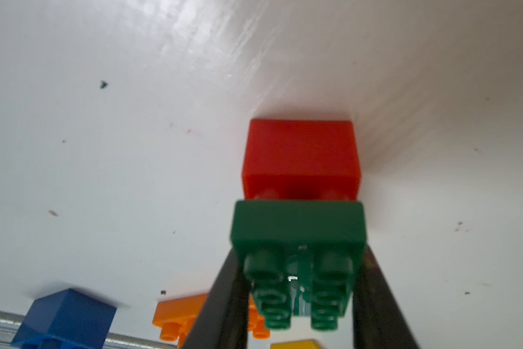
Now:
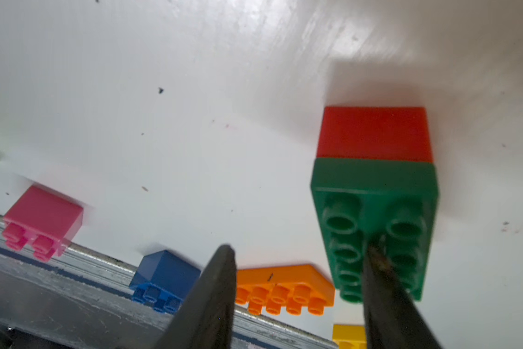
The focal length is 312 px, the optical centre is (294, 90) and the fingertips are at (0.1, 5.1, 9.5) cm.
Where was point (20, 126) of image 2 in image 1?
out of view
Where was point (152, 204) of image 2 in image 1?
[59, 232]
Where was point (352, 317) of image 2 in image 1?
[293, 335]
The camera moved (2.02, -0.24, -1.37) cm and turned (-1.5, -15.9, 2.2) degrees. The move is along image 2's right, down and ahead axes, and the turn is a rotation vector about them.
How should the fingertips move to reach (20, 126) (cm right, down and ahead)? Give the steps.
In image 1: out of view, so can't triangulate
Estimated depth ≈ 14.2 cm
Right of the camera ≈ -12.6 cm
Down from the camera ≈ 1.5 cm
From the fingertips = (right, down, depth) - fingertips = (-12.6, 1.5, 14.2) - (0.1, 5.1, 9.5) = (-12.7, -3.6, 4.7) cm
Is that point where the fingertips would close? no
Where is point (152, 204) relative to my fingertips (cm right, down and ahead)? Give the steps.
In image 1: (59, 232)
Lens distortion: small
With the camera's turn undone = (59, 232) rotated by (1.5, 15.9, -2.2) degrees = (180, 209)
Disparity in x = 180 - 152 = 28 px
Pixels from centre = 180 - 294 = -114 px
Depth = (focal length · move right - pixels from centre · move ahead) / disparity = (312 · 2.02 - (-114) · (-1.37)) / 28 = (630.24 - 156.18) / 28 = 474.06 / 28 = 16.9 cm
Right of the camera ≈ -7.7 cm
Down from the camera ≈ 5.8 cm
From the fingertips = (right, down, depth) - fingertips = (-7.7, 5.8, 16.9) - (0.1, 5.1, 9.5) = (-7.8, 0.7, 7.4) cm
Is that point where the fingertips would close? no
